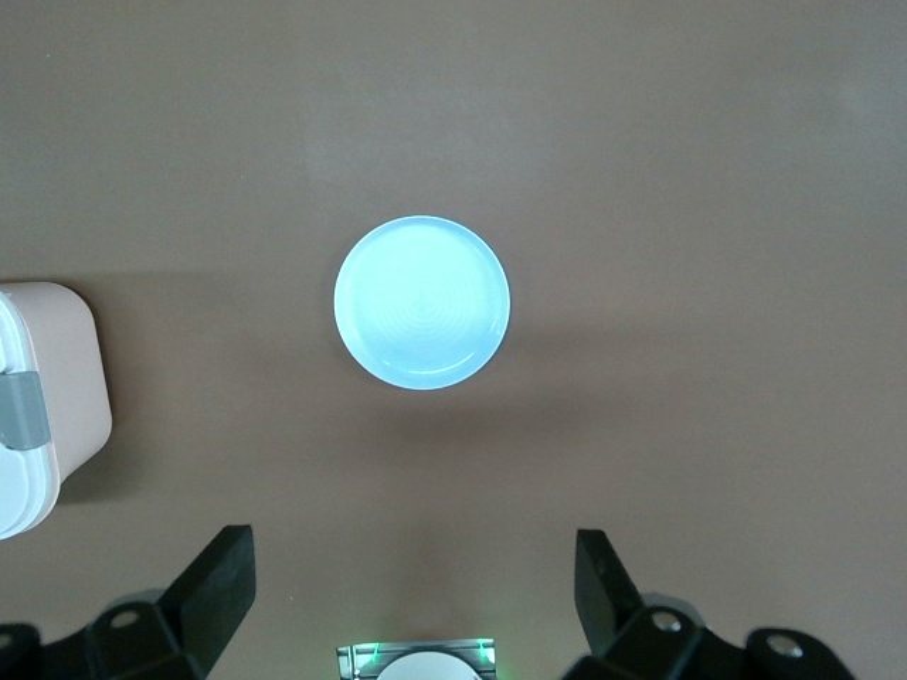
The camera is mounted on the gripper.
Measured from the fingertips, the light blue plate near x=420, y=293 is 43.8 cm away.
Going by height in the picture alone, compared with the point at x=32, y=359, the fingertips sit lower.
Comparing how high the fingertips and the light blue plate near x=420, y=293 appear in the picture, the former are lower.
